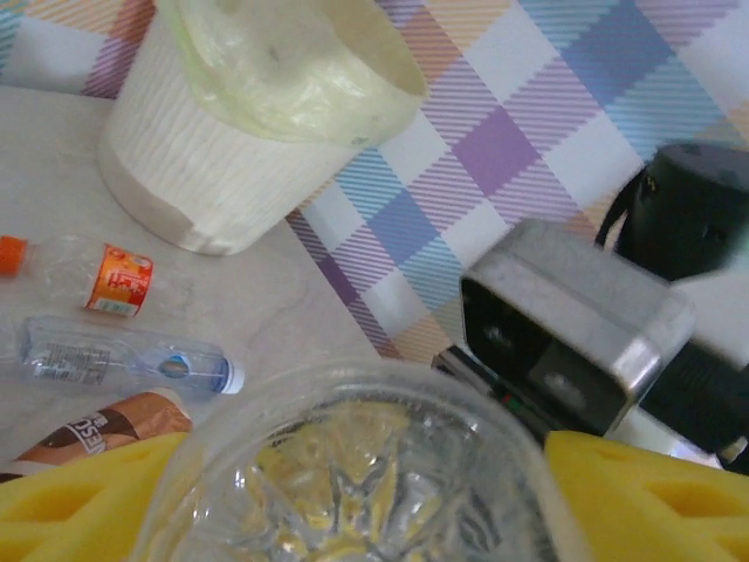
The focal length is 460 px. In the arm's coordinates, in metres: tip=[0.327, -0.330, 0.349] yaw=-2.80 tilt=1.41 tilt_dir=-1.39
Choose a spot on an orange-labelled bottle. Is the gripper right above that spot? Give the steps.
Orange-labelled bottle: pixel (107, 275)
Going straight down, the gripper lands at: (269, 514)
Error right in the picture: about -0.058 m
Error up in the picture: about 0.255 m
Picture right, in the arm's axes = (cos(yaw), sin(yaw)) = (cos(-2.80), sin(-2.80)) = (-0.942, -0.335)
Picture up, in the arm's axes = (-sin(yaw), cos(yaw)) = (0.335, -0.942)
Move = error right * picture right + error up * picture up = -0.058 * (-0.942, -0.335) + 0.255 * (0.335, -0.942) = (0.140, -0.221) m
Goal = tip + move = (0.327, -0.330) + (0.140, -0.221) = (0.467, -0.551) m
Distance to move = sqrt(0.140^2 + (-0.221)^2) = 0.262 m
Lined up (within 0.02 m)? 0.262 >= 0.02, so no
